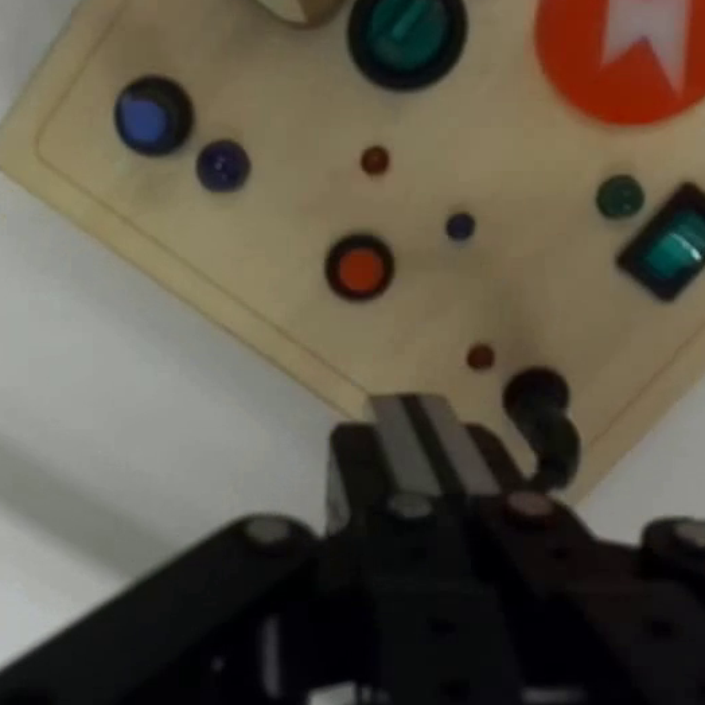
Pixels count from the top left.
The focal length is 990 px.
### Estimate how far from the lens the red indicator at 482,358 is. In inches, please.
The depth is 8.2 in.

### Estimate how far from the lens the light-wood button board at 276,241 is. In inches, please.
The depth is 8.0 in.

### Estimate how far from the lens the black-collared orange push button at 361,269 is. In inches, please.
The depth is 7.8 in.

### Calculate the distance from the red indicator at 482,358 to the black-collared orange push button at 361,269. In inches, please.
My estimate is 1.3 in.

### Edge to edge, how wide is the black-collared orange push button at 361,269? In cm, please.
Close to 1.4 cm.

